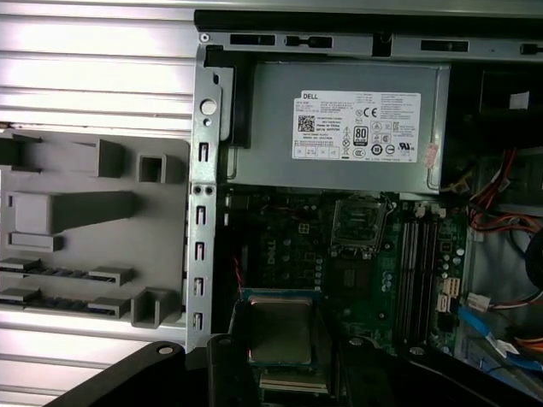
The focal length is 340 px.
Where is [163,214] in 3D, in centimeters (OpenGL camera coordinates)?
(-12.0, -1.2, -37.7)

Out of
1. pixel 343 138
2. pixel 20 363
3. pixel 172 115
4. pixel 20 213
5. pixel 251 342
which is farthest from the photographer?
pixel 20 363

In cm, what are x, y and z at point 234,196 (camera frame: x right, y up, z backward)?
(-3.7, 0.7, -33.9)

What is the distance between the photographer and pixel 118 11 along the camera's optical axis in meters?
0.374

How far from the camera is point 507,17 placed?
190 millimetres

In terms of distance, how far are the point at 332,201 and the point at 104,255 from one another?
0.861ft

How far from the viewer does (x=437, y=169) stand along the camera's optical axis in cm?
21.1

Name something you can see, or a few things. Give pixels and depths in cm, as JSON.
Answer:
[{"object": "cpu", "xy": [279, 331], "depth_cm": 15.6}, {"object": "silver socket", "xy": [361, 223], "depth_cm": 35.5}, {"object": "grey power supply", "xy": [348, 126], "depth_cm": 21.2}]

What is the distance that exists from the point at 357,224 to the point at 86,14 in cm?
37.7

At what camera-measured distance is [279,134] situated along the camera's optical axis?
0.703ft

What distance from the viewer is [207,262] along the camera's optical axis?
205mm

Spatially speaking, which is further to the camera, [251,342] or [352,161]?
[352,161]

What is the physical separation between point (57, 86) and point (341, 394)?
433mm

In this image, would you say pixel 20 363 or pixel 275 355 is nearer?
pixel 275 355

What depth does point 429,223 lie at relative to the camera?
0.346m

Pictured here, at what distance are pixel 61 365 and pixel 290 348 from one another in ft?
1.249

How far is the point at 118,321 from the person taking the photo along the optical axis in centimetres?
39.2

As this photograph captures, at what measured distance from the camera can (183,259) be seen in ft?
1.253
